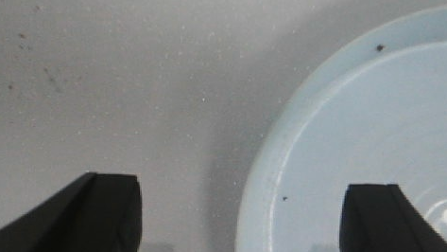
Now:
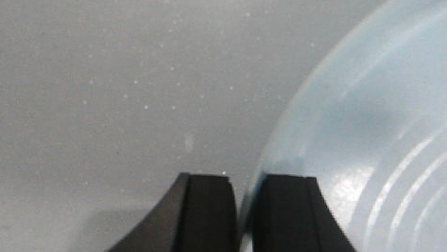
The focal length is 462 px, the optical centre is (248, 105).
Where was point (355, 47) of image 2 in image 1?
[311, 79]
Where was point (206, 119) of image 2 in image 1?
[210, 129]
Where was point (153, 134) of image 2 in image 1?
[173, 139]
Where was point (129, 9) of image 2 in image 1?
[160, 54]
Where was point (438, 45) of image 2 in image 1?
[368, 77]
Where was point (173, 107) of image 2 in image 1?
[187, 120]
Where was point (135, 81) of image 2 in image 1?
[162, 103]
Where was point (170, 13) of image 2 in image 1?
[186, 57]
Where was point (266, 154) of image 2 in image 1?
[252, 155]
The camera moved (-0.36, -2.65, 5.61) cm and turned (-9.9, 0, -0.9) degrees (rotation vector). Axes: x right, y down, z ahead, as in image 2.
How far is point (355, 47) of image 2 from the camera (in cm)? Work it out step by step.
In image 1: (311, 79)
Lens distortion: small
Without the rotation = (311, 79) rotated by (9.9, 0, 0.9) degrees = (314, -2)
Shift in y = -2 - 47 = -49 px
Pixels from centre = -2 - 105 = -107 px
Depth = (focal length × move down - pixels from centre × move ahead) / shift = (462 × (-2.65) - (-107) × 5.61) / (-49) = (-1224.3 - (-600.27)) / (-49) = -624.03 / (-49) = 12.7 cm
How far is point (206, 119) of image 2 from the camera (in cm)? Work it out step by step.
In image 1: (210, 129)
Lens distortion: small
Without the rotation = (210, 129) rotated by (9.9, 0, 0.9) degrees = (210, 48)
Shift in y = 48 - 119 = -71 px
Pixels from centre = 48 - 105 = -57 px
Depth = (focal length × move down - pixels from centre × move ahead) / shift = (462 × (-2.65) - (-57) × 5.61) / (-71) = (-1224.3 - (-319.77)) / (-71) = -904.53 / (-71) = 12.7 cm
